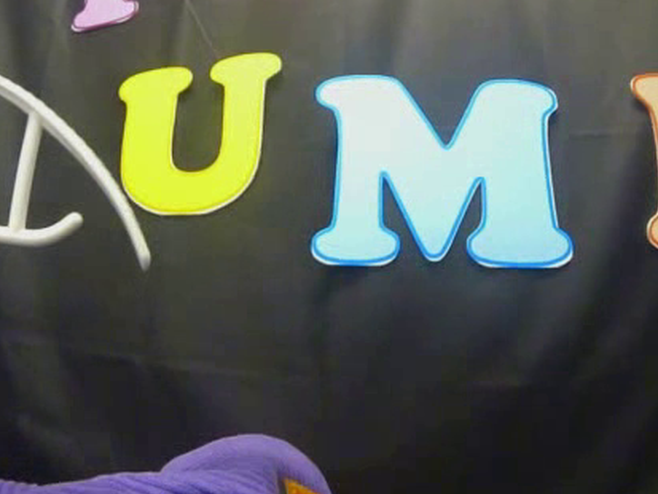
I want to know how far the spot at (418, 185) is from the camera. [cm] Just the number.
72.1
I want to know how far the spot at (257, 13) is from the camera. [cm] Just the number.
85.7
I want to know how far the spot at (560, 475) is from the camera. [cm] Just the number.
66.2
